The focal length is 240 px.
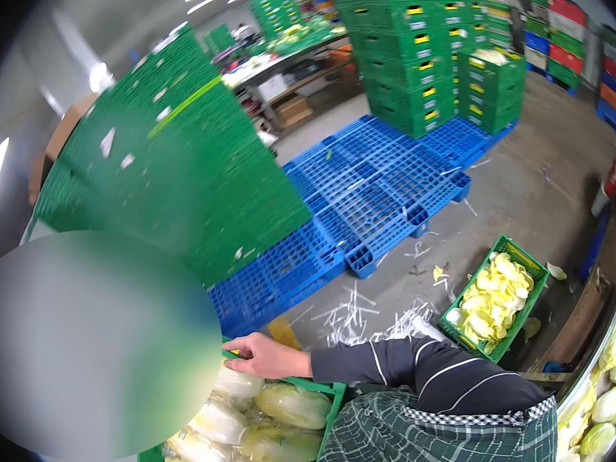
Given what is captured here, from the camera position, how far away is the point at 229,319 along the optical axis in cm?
137.7

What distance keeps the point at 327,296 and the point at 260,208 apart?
0.642 m

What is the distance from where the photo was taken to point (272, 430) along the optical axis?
34.5 cm

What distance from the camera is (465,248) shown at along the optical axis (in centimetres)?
120.7

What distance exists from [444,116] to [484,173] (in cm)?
56.8

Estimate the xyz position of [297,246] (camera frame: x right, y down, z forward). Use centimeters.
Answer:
(-6.8, 9.5, 149.6)

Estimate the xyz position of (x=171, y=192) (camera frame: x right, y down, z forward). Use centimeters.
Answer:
(-64.1, -17.9, 96.6)

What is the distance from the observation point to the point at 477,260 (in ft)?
3.714

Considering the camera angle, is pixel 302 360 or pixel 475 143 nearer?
pixel 302 360

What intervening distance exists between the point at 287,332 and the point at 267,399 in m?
0.993

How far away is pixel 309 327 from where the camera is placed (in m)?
1.306

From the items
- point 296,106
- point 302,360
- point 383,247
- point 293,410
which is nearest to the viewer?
point 302,360

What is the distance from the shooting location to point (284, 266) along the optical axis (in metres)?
1.433

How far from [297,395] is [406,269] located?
110.6 cm

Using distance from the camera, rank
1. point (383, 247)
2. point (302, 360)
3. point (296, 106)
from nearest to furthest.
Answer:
1. point (302, 360)
2. point (383, 247)
3. point (296, 106)

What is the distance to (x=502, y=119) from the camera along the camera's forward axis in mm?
1252

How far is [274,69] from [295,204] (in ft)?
5.230

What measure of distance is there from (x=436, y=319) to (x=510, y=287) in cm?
46.5

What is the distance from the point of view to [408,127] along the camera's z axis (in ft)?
4.781

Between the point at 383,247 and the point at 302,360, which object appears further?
the point at 383,247

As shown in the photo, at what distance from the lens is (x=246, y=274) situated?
1.492 meters

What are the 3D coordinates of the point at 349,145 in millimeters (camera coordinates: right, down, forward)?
(322, -672, 1746)
